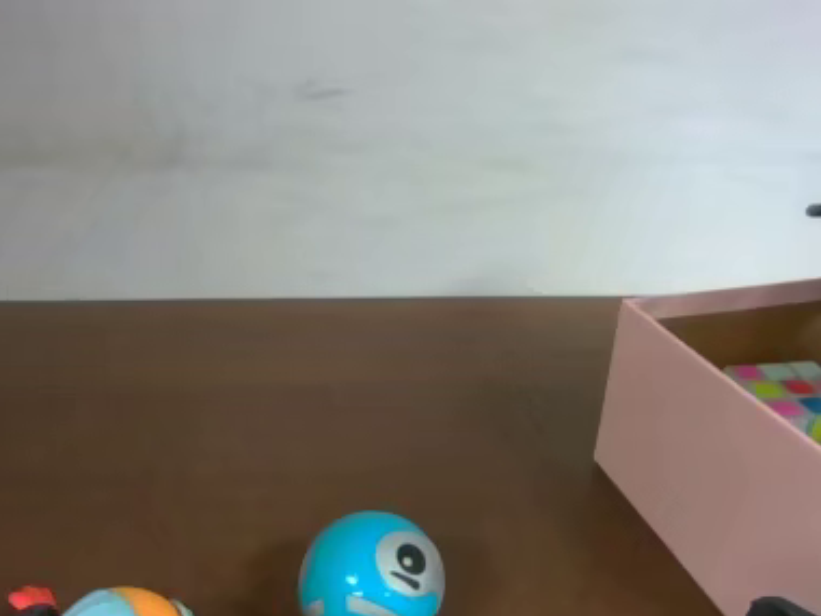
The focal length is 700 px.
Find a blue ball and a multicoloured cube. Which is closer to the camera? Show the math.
Blue ball: at (374, 569), depth ≈ 26.1 cm
Multicoloured cube: at (802, 392), depth ≈ 36.2 cm
Comparison: 26.1 < 36.2
Closer to the camera: blue ball
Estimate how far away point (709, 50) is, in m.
0.533
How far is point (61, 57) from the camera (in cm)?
51.1
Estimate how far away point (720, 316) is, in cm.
38.9
